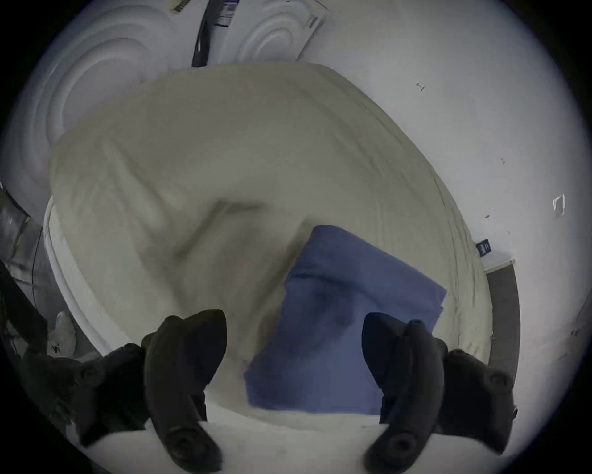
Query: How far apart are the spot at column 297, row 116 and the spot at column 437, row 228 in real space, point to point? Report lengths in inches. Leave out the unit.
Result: 17.1
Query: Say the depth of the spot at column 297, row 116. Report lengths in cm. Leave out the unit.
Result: 25.1
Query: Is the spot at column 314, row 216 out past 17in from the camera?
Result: No.
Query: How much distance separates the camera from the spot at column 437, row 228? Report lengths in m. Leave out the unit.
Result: 0.371
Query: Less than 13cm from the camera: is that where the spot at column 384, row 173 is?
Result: No.
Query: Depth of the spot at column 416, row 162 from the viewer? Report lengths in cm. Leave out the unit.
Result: 51.2
